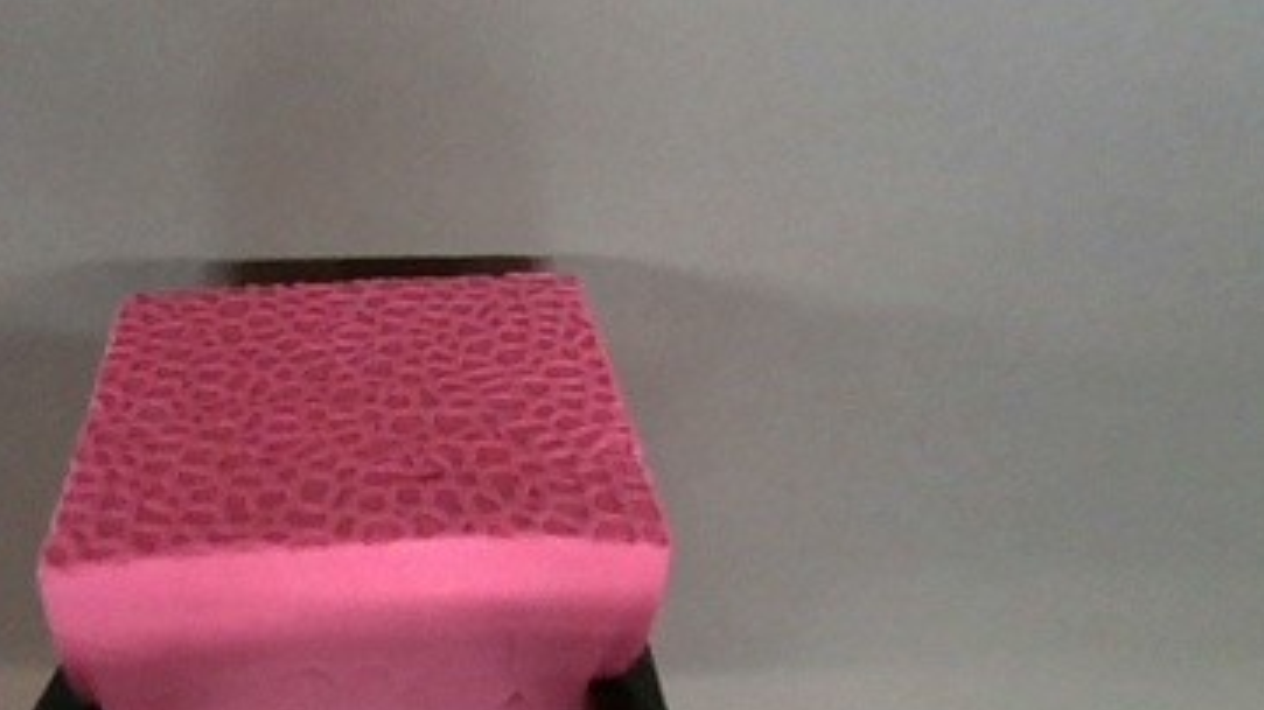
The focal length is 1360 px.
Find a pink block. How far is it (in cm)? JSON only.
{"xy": [355, 547], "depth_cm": 12.5}
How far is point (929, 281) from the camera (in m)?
0.191
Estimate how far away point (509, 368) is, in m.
0.156
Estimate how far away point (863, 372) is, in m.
0.196
